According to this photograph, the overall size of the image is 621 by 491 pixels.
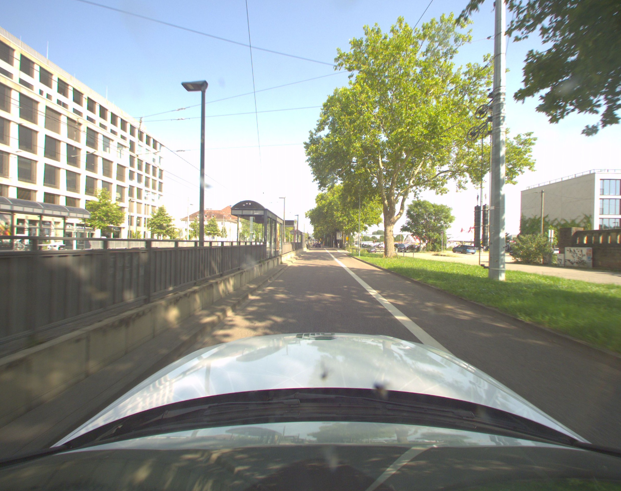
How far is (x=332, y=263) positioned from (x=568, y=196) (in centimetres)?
5582

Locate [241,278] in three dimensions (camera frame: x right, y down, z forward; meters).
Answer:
(-2.20, 1.03, 7.61)

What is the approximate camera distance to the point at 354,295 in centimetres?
677

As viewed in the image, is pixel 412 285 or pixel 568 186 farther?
pixel 568 186

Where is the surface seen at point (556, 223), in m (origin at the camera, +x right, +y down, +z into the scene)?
(48.65, -4.27, 46.87)

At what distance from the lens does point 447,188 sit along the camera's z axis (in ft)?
84.1

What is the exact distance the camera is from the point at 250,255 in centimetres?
911

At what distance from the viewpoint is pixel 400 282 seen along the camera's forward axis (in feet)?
28.6

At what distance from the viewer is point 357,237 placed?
4109 centimetres

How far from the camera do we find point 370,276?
10.2 metres

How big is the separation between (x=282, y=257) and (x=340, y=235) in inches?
1859

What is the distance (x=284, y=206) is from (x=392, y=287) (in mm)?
13491

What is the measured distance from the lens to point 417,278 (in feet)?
29.2

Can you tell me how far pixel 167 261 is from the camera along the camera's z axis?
411 cm

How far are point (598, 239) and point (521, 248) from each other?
13.5ft

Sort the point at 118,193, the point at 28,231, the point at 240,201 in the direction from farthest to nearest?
the point at 118,193 > the point at 28,231 > the point at 240,201

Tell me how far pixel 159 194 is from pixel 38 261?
2734 inches

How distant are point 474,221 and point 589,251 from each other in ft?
32.6

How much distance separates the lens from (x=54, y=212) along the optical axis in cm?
1430

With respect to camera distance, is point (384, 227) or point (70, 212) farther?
point (384, 227)

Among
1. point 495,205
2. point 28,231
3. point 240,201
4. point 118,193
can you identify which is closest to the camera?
point 495,205

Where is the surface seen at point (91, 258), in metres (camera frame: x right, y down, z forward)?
(-12.80, 0.77, 14.06)

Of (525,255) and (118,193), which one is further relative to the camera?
(118,193)
